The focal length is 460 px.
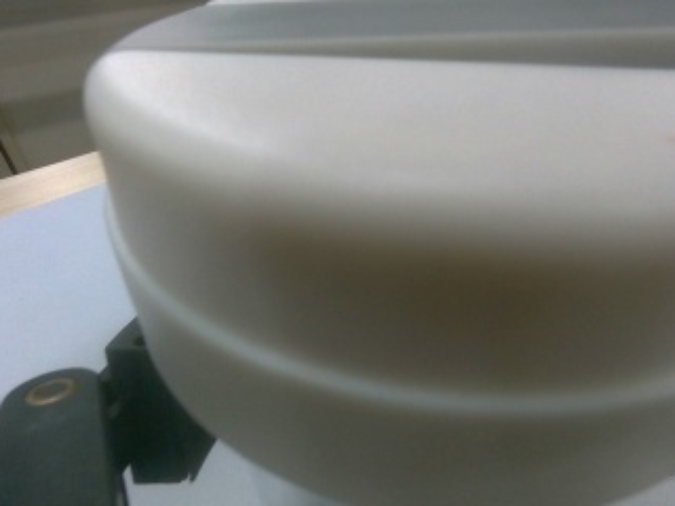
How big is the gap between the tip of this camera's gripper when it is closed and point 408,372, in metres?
0.070

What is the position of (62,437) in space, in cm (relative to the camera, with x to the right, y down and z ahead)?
(-3.6, 2.4, 6.2)

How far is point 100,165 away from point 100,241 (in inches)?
5.52

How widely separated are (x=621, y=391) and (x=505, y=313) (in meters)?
0.016

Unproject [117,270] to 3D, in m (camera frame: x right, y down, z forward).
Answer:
(-0.097, 0.008, 0.209)

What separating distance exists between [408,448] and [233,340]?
21 mm

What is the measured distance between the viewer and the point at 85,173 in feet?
1.087

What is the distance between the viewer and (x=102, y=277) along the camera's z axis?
8.12 inches

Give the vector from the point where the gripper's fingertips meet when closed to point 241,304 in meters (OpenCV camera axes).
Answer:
(-0.028, -0.002, -0.063)

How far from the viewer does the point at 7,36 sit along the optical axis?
1.103 m

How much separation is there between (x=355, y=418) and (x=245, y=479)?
98mm

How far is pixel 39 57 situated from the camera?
1155 mm

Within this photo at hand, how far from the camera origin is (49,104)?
1.212 meters

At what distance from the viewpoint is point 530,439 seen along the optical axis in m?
0.044

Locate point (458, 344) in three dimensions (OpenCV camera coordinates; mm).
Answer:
(12, 9, 43)

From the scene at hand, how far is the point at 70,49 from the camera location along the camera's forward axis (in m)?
1.190

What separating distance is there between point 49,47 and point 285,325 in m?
1.407

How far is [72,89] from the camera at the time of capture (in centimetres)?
123.2

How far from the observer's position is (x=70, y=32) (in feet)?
3.859
